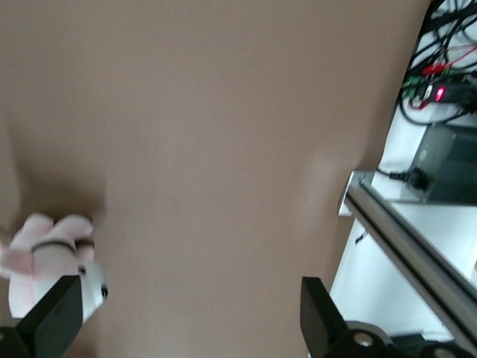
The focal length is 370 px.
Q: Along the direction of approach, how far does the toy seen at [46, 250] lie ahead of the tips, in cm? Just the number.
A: 27.5
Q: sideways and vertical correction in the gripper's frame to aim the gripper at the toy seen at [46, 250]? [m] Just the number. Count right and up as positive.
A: (-0.193, -0.073)
